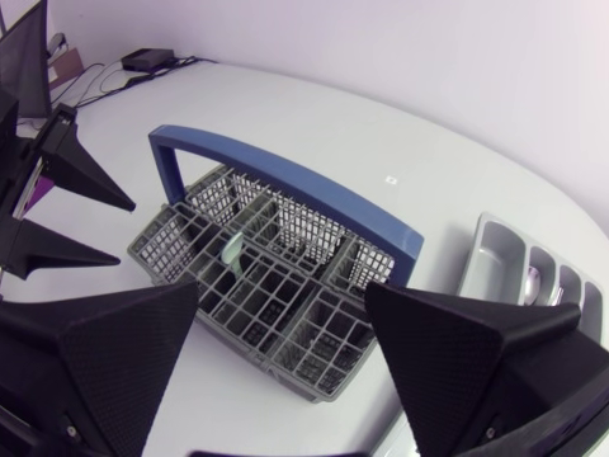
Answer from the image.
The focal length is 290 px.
Is it pixel (249, 338) or pixel (363, 375) that's closer to the camera? Answer: Pixel (249, 338)
Looking at this photo, what's the depth of pixel (166, 24)? In centimetres, please. No need to be exact. Answer: 80 centimeters
Which sits in front relative to the camera, pixel (152, 104) or pixel (294, 193)? Answer: Pixel (294, 193)
From this vantage point, how far off is pixel (208, 297)? In centimetres, please. No need to be exact. Answer: 21 centimeters
Estimate the true distance between pixel (294, 193) and pixel (363, 375). In centimetres, please. No need to be exact. Answer: 23 centimeters
Range to pixel (496, 75)? In centimetres, please. No need to be exact. Answer: 44 centimeters
